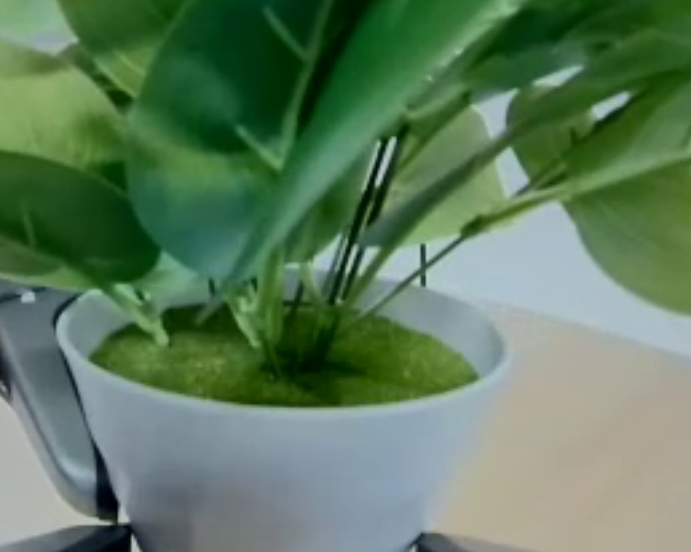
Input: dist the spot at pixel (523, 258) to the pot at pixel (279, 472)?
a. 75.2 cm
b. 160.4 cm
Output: a. 75.2 cm
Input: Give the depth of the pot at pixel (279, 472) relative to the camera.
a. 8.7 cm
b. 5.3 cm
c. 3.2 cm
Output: b. 5.3 cm
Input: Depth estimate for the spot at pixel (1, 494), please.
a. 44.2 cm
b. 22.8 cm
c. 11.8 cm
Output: b. 22.8 cm
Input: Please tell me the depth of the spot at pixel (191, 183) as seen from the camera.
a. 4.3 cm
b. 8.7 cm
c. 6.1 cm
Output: c. 6.1 cm
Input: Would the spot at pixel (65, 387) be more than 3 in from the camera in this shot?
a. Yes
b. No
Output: a. Yes
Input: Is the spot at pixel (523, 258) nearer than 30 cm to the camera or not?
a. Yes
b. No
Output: b. No
